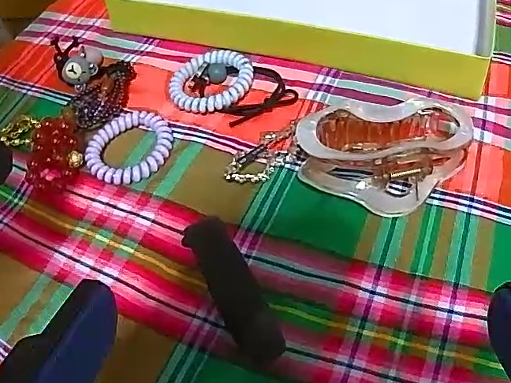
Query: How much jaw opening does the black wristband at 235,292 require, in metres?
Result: Approximately 0.017 m.
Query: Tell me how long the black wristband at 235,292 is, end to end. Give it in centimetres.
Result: About 6.2 cm.
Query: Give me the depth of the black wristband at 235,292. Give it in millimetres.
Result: Maybe 161 mm.
